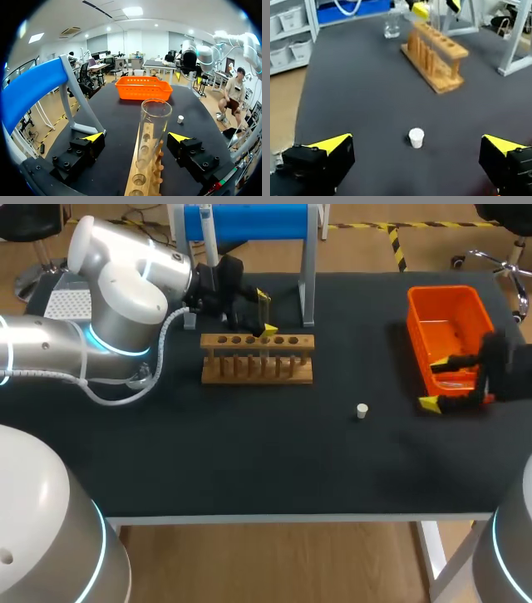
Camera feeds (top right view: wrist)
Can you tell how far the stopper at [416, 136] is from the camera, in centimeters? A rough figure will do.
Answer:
26 cm.
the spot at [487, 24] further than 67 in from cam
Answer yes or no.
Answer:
Yes.
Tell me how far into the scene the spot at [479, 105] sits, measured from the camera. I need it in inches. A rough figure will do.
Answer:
13 in.
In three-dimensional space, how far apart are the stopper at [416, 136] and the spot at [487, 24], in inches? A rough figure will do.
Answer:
114 in.
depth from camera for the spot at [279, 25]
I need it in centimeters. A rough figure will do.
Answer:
167 cm.
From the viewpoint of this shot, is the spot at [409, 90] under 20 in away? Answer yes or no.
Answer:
Yes.
